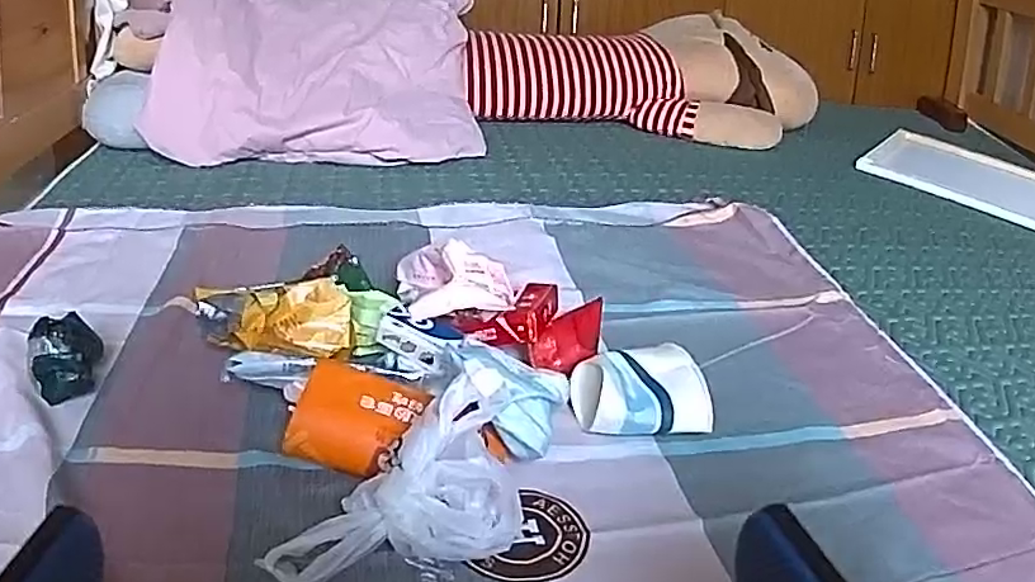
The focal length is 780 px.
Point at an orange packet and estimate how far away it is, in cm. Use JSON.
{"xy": [353, 416], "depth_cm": 46.9}
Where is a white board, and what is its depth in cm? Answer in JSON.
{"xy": [958, 175], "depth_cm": 113.5}
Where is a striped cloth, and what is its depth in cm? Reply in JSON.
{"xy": [521, 77], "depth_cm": 123.3}
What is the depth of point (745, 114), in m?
1.21
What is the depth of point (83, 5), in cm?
113.0
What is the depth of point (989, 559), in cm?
38.8
